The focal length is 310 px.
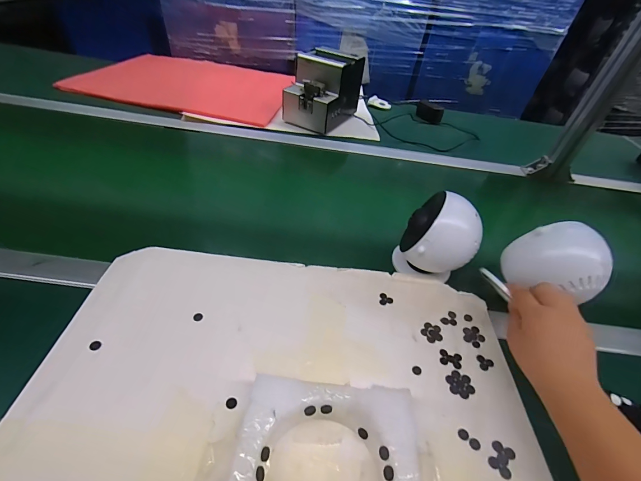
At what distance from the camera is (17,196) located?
51.15 inches

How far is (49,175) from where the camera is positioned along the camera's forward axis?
1339mm

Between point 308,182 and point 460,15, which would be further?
point 308,182

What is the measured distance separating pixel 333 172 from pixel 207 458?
1.159 metres

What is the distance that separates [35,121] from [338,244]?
130.4cm

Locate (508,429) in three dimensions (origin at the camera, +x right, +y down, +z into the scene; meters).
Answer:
(0.190, 0.191, 0.313)

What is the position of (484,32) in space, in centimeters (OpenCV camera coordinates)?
(50.0, -63.3, 94.5)

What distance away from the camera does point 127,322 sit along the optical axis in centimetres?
34.5

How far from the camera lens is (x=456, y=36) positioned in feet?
3.148

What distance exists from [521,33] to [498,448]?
113.9 centimetres

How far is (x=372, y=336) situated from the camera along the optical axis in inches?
14.63

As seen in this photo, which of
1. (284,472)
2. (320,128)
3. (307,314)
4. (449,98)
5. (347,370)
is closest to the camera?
(284,472)

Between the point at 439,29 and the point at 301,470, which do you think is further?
the point at 439,29

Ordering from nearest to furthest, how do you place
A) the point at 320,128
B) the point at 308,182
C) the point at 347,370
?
the point at 347,370, the point at 320,128, the point at 308,182

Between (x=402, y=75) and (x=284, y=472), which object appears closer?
(x=284, y=472)

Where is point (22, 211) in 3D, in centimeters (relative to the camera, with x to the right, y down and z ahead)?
(-126.2, -12.5, 131.7)

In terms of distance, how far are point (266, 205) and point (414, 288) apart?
109.3 cm

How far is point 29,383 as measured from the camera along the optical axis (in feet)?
0.970

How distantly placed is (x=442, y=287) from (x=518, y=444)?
7.35 inches

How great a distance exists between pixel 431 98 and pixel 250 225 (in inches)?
36.40

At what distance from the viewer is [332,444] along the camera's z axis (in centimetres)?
28.5

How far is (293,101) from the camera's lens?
29.35 inches

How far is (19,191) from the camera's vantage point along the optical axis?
4.253ft
